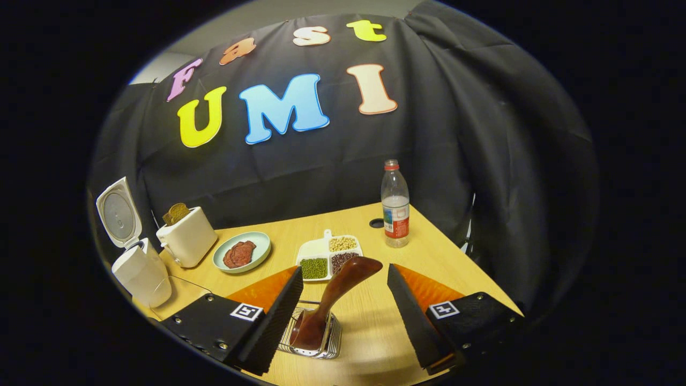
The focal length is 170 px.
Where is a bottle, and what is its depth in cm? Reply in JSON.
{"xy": [394, 185], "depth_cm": 32.3}
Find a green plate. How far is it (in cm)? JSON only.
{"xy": [258, 237], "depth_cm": 47.1}
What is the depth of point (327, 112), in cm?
58.9
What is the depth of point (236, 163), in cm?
61.1
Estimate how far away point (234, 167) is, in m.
0.61
